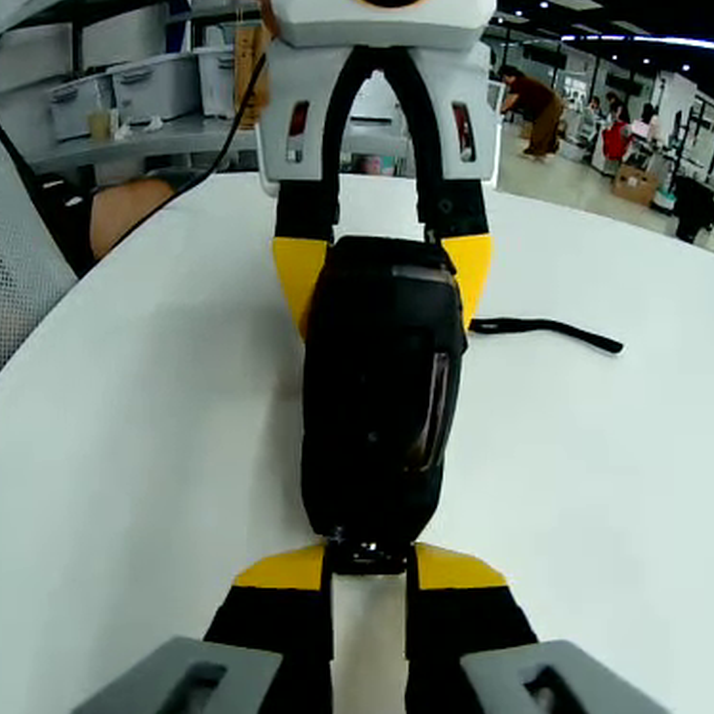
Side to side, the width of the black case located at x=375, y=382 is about 4.1 cm.
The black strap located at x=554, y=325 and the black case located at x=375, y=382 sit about 17.9 cm from each other.
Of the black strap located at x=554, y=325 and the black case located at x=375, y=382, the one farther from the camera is the black strap.
